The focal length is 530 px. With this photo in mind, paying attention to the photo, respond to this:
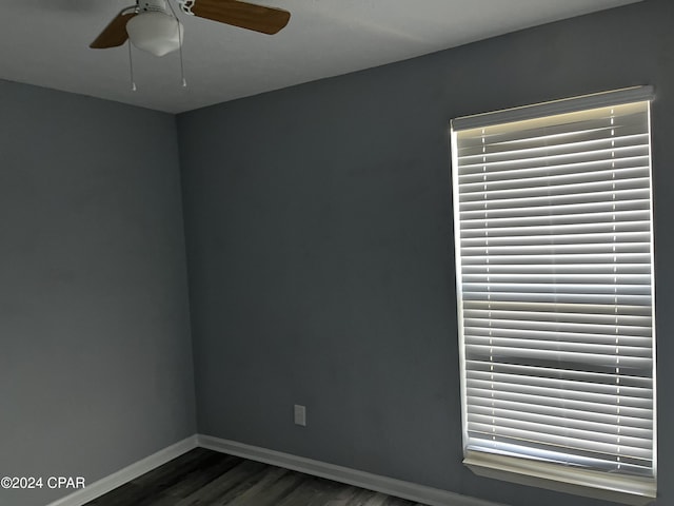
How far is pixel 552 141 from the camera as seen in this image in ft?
8.04

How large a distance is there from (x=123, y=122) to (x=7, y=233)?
39.8 inches

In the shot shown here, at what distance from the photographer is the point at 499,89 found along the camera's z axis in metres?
2.55

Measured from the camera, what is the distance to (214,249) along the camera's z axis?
361 centimetres

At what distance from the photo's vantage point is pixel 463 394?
9.05 feet

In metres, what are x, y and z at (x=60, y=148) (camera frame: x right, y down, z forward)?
(-1.57, -0.60, 3.00)

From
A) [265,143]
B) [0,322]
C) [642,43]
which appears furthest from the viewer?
[265,143]

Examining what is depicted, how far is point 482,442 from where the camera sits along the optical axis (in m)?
2.73

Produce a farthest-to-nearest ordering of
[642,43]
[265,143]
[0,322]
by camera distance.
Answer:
[265,143], [0,322], [642,43]

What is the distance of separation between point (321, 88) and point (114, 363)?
2.10 metres

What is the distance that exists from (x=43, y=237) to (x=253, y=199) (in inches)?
47.7

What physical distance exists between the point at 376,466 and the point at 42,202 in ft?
7.81

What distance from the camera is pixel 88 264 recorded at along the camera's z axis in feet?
10.3

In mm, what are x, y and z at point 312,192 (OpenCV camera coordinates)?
(-148, -362, 3160)

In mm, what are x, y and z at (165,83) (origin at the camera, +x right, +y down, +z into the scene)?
(-965, -953, 2979)

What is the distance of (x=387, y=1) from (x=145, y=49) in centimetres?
98

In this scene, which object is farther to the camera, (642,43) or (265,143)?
(265,143)

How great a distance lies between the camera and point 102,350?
3.21 metres

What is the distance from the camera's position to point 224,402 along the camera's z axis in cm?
366

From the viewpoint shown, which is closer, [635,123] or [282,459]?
[635,123]

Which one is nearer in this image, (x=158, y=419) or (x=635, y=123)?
(x=635, y=123)

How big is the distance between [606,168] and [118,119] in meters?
2.79

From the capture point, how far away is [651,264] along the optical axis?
2.28 metres
